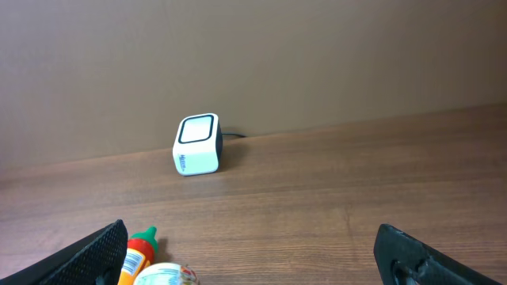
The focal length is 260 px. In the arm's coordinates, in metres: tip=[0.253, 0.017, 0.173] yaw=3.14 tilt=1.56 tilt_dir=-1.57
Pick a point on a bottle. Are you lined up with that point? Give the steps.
Bottle: at (143, 245)
Spot straight below the gripper: below the image
Gap right in the image ≈ -0.161 m
Gap up in the image ≈ 0.156 m
Image right, in the arm's axes = (cos(yaw), sin(yaw)) = (cos(3.14), sin(3.14)) = (-1.000, 0.002)
Image up, in the arm's axes = (-sin(yaw), cos(yaw)) = (-0.002, -1.000)
Move = gap right × image right + gap up × image up = -0.161 × (-1.000, 0.002) + 0.156 × (-0.002, -1.000) = (0.161, -0.156) m
Target = tip + move = (0.253, 0.017) + (0.161, -0.156) = (0.414, -0.139) m
Length of the move = √(0.161² + (-0.156)²) = 0.224 m
Lined up (within 0.02 m)? 0.224 ≥ 0.02, so no
